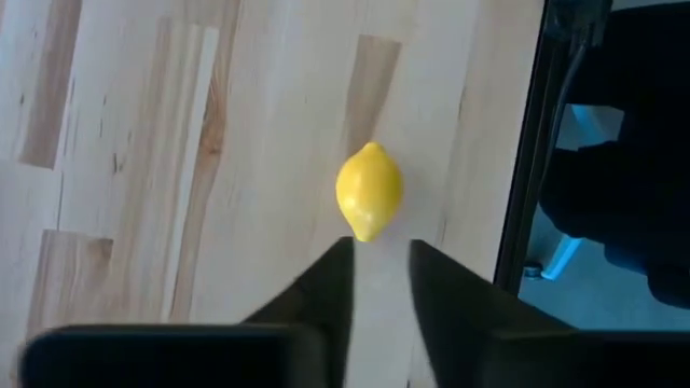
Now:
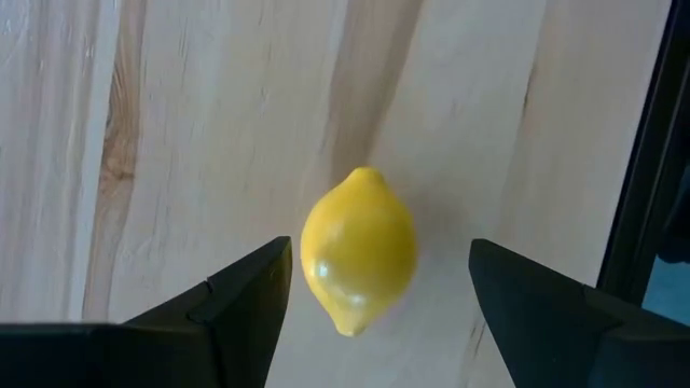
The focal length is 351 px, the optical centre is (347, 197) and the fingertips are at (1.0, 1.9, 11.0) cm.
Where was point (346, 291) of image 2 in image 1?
[364, 212]
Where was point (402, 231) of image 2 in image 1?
[395, 177]
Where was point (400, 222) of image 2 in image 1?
[393, 172]
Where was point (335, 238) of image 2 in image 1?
[356, 183]
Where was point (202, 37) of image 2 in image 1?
[266, 66]
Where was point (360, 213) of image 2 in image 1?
[370, 168]
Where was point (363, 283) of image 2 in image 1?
[373, 208]
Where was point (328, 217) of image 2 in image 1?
[351, 171]
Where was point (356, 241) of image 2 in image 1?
[369, 184]
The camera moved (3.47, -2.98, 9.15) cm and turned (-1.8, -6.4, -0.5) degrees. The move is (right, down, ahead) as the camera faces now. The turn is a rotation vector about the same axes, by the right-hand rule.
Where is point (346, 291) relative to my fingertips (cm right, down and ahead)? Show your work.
Match in image 1: (364, 212)
Lens distortion: small
Corrected for the turn = (364, 212) rotated by (1.8, 6.4, 0.5) degrees = (404, 201)
Shift in y = 201 - 291 = -90 px
Pixels from centre = 201 - 197 = 4 px
Depth = (focal length · move down - pixels from centre · move ahead) / shift = (351 · (-2.98) - 4 · 9.15) / (-90) = (-1045.98 - 36.6) / (-90) = -1082.58 / (-90) = 12.0 cm
Right of the camera = (x - centre x) · depth / focal length = (346 - 347) · 12.0 / 351 = 0.0 cm
Down from the camera = (y - centre y) · depth / focal length = (291 - 197) · 12.0 / 351 = 3.2 cm
From the fingertips = (right, down, depth) - fingertips = (0.0, 3.2, 12.0) - (1.0, 1.9, 11.0) = (-1.0, 1.3, 1.0) cm
If I closed now, would that point be between the fingertips? maybe
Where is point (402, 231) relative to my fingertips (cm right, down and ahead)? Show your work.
Match in image 1: (395, 177)
Lens distortion: small
Corrected for the turn = (395, 177) rotated by (1.8, 6.4, 0.5) degrees = (436, 166)
Shift in y = 166 - 231 = -65 px
Pixels from centre = 166 - 197 = -31 px
Depth = (focal length · move down - pixels from centre · move ahead) / shift = (351 · (-2.98) - (-31) · 9.15) / (-65) = (-1045.98 - (-283.65)) / (-65) = -762.33 / (-65) = 11.7 cm
Right of the camera = (x - centre x) · depth / focal length = (402 - 347) · 11.7 / 351 = 1.8 cm
Down from the camera = (y - centre y) · depth / focal length = (231 - 197) · 11.7 / 351 = 1.1 cm
From the fingertips = (right, down, depth) - fingertips = (1.8, 1.1, 11.7) - (1.0, 1.9, 11.0) = (0.8, -0.8, 0.7) cm
If I closed now, would that point be between the fingertips? maybe
